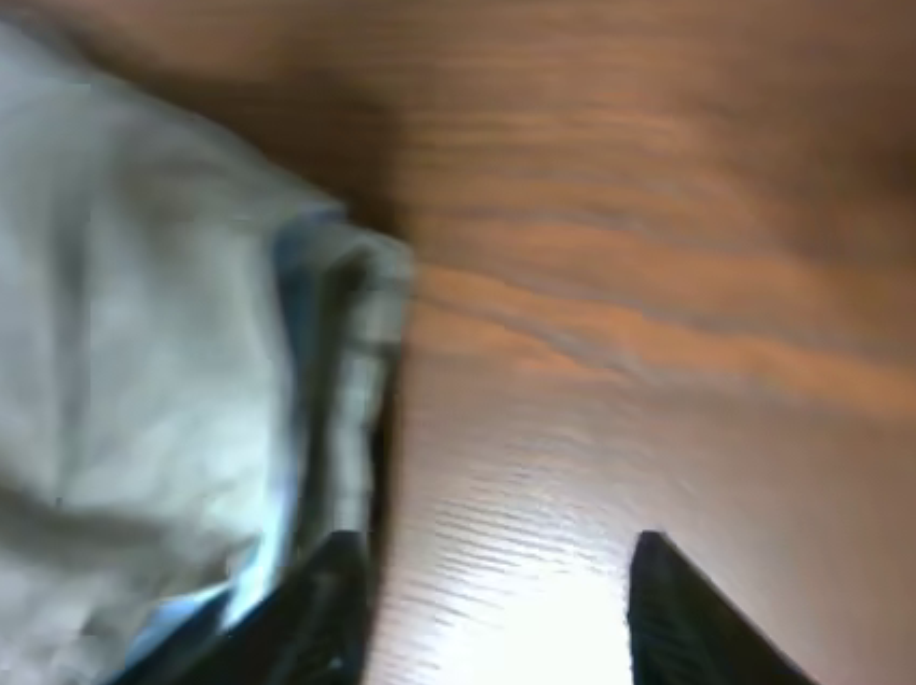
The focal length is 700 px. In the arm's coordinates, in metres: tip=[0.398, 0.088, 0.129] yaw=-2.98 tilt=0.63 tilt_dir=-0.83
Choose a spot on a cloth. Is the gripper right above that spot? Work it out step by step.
Cloth: pixel (70, 429)
Where the gripper would land: (660, 475)
Offset right in the picture ≈ -0.224 m
Offset up in the picture ≈ 0.011 m
Picture right, in the arm's axes = (cos(yaw), sin(yaw)) = (cos(-2.98), sin(-2.98)) = (-0.987, -0.161)
Picture up, in the arm's axes = (-sin(yaw), cos(yaw)) = (0.161, -0.987)
Move = offset right × picture right + offset up × picture up = -0.224 × (-0.987, -0.161) + 0.011 × (0.161, -0.987) = (0.223, 0.025) m
Goal = tip + move = (0.398, 0.088) + (0.223, 0.025) = (0.621, 0.113) m
Distance to move = √(0.223² + 0.025²) = 0.224 m
Lined up (within 0.02 m)? 0.224 ≥ 0.02, so no
